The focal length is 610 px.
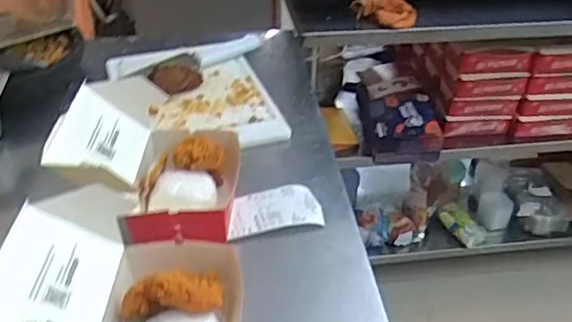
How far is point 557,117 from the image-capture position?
158.7 centimetres

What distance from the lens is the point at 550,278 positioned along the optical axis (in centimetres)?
184.8

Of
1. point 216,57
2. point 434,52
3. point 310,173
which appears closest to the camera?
point 310,173

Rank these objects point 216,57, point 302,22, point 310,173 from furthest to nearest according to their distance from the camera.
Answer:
point 302,22 > point 216,57 > point 310,173

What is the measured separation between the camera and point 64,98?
3.432 ft

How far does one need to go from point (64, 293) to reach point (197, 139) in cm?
29.6

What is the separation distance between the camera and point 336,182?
857 mm

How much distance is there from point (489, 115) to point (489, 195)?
0.336m

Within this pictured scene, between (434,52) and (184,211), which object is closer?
(184,211)

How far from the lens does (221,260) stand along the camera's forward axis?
0.665 m

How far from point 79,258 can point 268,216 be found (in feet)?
0.820

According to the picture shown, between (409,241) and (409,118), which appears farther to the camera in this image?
(409,241)

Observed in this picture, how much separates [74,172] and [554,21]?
3.708 feet

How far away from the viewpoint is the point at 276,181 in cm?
88.2

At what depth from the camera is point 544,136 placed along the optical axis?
1596 mm

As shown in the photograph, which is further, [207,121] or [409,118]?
[409,118]

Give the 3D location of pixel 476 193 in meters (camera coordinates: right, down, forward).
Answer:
(0.599, 0.103, 1.916)

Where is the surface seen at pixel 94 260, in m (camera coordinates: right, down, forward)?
(-0.200, 0.104, 0.636)

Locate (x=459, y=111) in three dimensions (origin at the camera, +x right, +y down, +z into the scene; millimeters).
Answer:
(443, -127, 1547)

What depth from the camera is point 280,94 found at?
102.8 centimetres

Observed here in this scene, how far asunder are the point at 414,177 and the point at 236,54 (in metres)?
0.861

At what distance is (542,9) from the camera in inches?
53.82

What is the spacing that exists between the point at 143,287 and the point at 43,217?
131 millimetres
